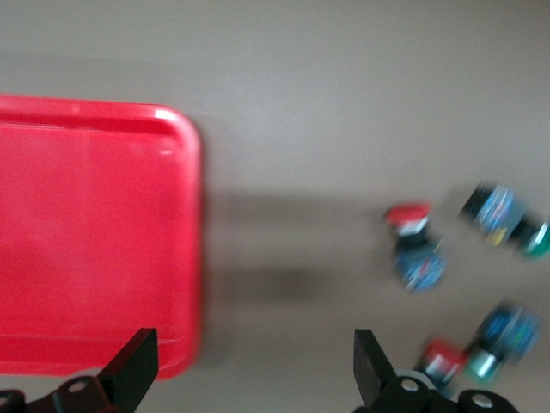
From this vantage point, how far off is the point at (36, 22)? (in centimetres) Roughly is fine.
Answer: Around 30 cm.
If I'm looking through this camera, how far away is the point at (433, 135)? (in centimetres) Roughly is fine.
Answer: About 32 cm.
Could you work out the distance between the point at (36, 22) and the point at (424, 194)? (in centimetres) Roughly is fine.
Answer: My estimate is 40 cm.
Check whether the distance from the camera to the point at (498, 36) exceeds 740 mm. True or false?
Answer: False
